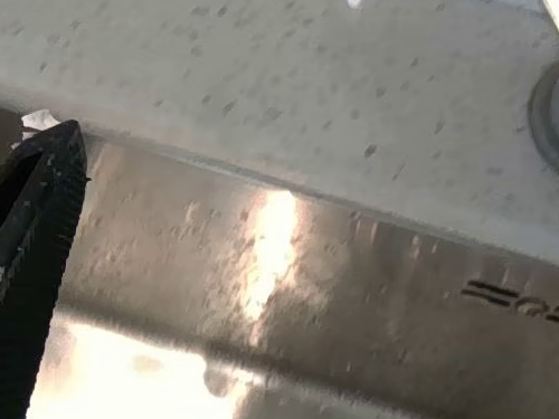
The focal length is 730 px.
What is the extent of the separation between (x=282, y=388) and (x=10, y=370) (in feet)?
1.052

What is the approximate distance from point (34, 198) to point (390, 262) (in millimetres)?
162

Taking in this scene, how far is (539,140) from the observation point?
23.4 centimetres

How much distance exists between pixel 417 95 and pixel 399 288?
71 mm

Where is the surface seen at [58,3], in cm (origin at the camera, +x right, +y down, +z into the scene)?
(-7.4, -6.9, 24.2)

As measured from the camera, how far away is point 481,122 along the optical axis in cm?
23.8

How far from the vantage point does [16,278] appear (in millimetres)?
94

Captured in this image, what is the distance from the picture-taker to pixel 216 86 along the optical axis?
0.236m

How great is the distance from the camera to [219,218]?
253mm

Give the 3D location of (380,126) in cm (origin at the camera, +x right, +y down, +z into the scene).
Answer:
(3.3, -2.7, 23.5)

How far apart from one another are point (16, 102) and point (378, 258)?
0.419 ft

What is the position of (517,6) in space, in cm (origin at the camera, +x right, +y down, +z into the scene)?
(8.6, -7.4, 25.7)

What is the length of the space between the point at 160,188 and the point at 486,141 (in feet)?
0.359

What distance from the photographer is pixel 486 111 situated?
0.239 m

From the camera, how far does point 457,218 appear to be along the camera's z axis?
22.5 cm

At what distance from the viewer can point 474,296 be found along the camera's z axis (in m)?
0.252

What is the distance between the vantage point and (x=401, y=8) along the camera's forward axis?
253 mm

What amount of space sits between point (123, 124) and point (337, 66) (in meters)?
0.073
